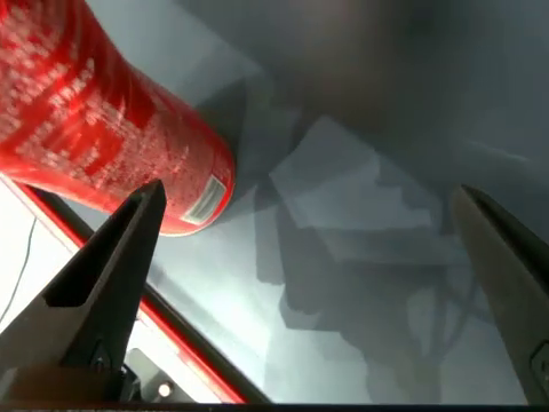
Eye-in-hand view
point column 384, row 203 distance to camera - 20.6 centimetres
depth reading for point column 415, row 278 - 19.6 centimetres
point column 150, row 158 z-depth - 13.7 centimetres
